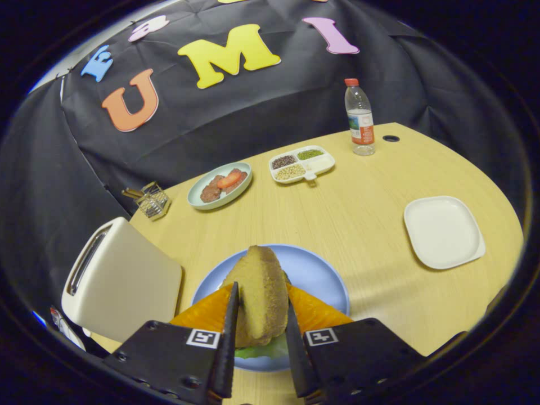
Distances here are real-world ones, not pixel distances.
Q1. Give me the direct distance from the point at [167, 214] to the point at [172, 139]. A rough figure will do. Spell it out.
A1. Thirty-nine centimetres

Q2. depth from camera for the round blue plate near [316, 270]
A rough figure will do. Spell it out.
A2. Twenty-one centimetres

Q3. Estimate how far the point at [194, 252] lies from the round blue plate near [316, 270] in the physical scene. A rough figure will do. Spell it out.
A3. Twenty-four centimetres

